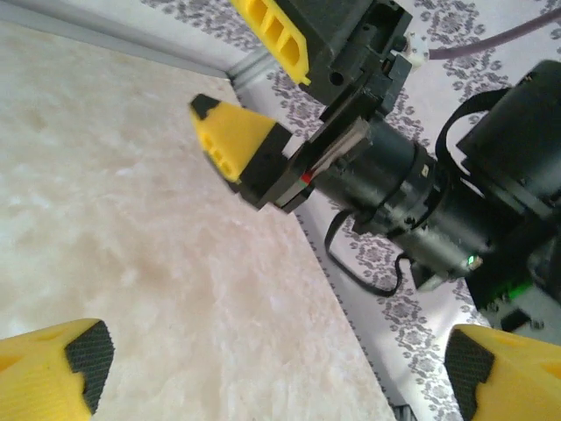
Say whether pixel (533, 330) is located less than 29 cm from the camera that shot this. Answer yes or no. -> yes
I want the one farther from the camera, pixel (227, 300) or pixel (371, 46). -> pixel (227, 300)
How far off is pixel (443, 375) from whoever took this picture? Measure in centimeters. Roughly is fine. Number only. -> 65
